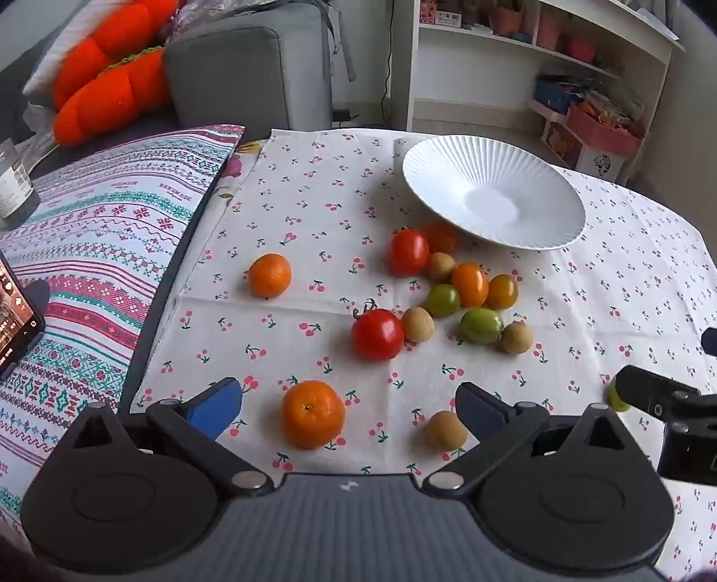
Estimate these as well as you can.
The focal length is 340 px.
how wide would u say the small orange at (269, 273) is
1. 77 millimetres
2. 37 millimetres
2. 37 millimetres
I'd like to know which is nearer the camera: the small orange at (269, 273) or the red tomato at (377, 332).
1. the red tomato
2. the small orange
1. the red tomato
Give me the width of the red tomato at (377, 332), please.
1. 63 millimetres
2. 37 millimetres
2. 37 millimetres
